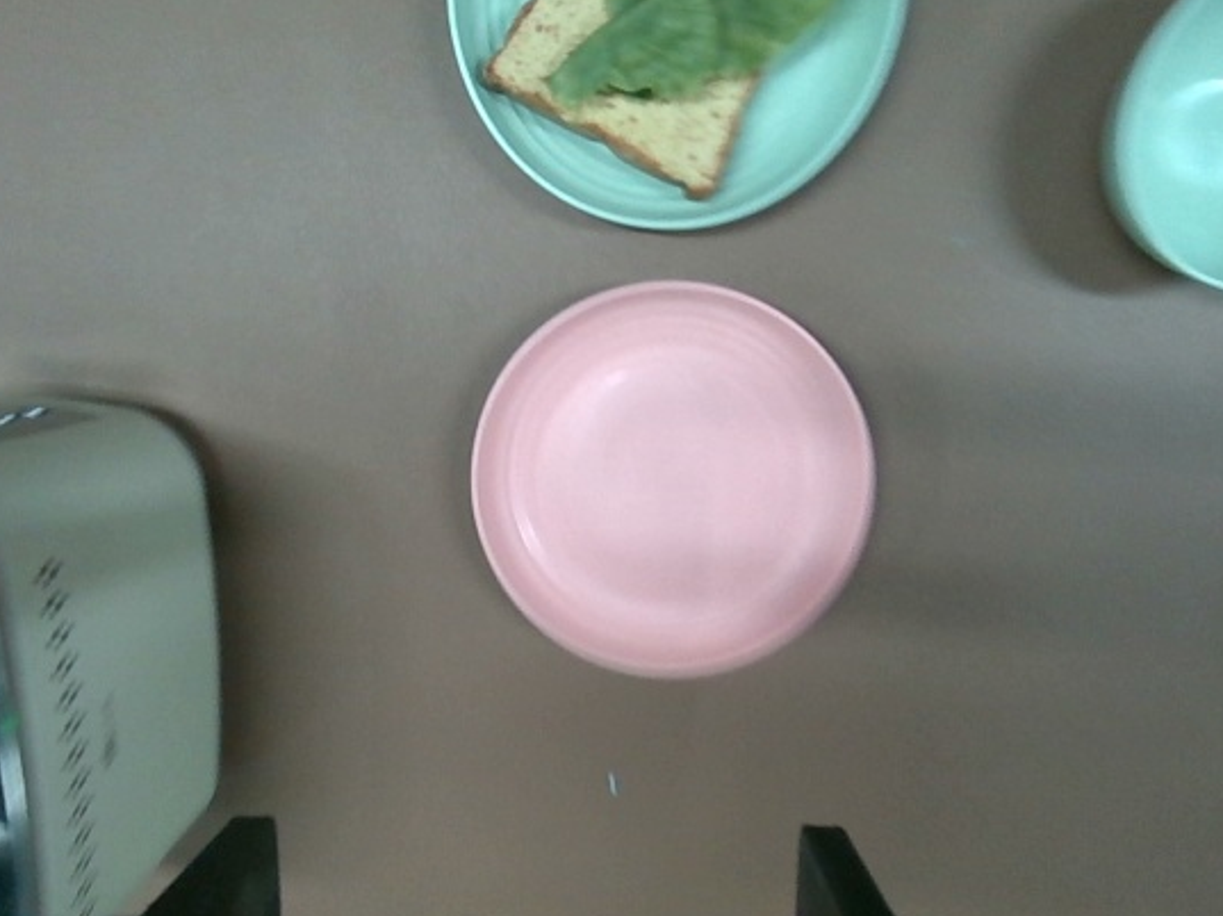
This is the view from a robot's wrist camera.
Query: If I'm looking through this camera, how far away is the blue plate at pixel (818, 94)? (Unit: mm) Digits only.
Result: 400
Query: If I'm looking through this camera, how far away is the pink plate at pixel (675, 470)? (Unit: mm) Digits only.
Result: 458
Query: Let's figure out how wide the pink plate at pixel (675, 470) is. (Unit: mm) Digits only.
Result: 201
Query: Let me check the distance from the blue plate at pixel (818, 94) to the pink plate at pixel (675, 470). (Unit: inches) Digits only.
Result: 7.4
